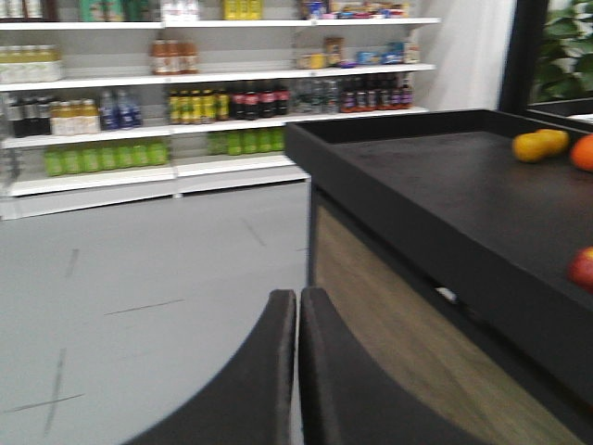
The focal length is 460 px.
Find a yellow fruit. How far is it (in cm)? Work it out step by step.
Position in the image: (530, 146)
Opposite edges: (530, 133), (530, 162)
Apparent span = 162 − 133 = 29 px
Real span ≈ 7.8 cm
Depth = focal length × real span ÷ apparent span = 460 × 7.8 ÷ 29 = 123.7 cm
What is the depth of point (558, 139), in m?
1.213
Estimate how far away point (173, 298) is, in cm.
184.2
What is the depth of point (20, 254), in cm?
222.6
